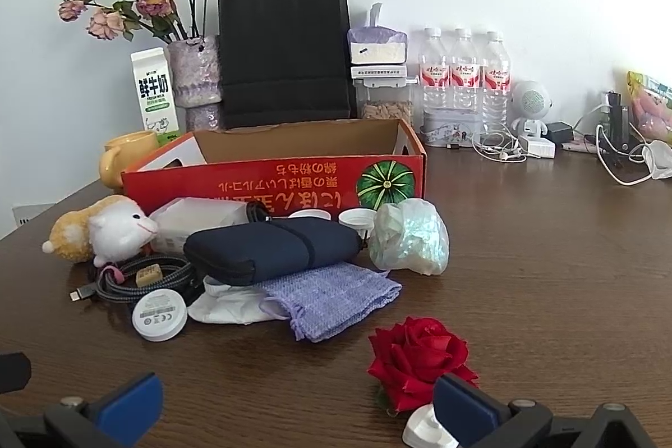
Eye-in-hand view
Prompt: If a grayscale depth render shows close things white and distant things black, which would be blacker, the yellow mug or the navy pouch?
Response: the yellow mug

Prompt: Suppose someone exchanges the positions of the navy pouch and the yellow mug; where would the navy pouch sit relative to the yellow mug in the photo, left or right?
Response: left

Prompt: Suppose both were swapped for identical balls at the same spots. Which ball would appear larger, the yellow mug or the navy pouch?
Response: the navy pouch

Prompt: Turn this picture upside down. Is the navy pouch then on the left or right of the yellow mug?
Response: left

